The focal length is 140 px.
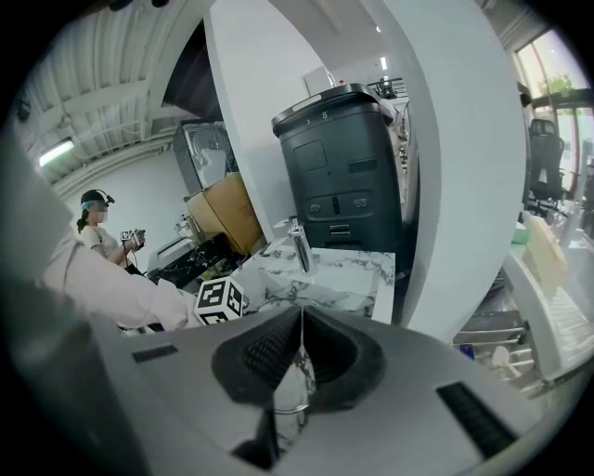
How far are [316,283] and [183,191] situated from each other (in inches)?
130.84

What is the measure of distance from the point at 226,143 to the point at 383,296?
1.912m

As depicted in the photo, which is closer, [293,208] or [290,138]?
[290,138]

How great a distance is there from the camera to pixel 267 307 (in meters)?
0.484

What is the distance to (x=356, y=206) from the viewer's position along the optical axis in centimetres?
61.8

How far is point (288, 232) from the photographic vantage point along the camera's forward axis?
33.6 cm

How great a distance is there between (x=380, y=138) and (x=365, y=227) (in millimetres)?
402

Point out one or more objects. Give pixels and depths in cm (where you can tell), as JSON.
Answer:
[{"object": "person", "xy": [95, 222]}, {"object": "black machine", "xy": [349, 164], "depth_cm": 54.3}]

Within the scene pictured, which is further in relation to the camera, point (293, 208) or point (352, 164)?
point (293, 208)

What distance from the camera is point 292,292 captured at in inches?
17.34

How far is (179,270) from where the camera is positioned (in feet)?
1.904

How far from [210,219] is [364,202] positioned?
2.847ft

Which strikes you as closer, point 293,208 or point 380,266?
point 380,266

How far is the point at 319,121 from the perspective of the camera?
1.639ft

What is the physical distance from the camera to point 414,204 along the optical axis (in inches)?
29.60

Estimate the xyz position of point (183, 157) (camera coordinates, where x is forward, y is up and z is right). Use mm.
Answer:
(1122, 859, -1281)

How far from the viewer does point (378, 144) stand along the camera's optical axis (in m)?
0.475

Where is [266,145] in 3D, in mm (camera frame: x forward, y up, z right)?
(785, 582, -224)
